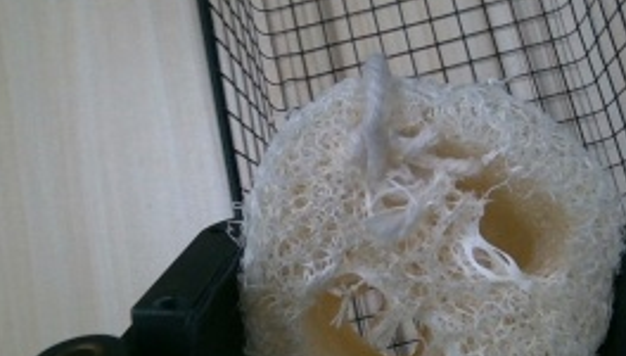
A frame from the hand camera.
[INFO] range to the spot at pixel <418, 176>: 6.5 centimeters.
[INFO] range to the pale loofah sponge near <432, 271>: 6.5 centimeters.
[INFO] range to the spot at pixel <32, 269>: 26.4 centimeters.
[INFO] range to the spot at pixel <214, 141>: 25.7 centimeters.
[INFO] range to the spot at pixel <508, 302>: 6.3 centimeters.
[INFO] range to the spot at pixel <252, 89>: 25.9 centimeters.
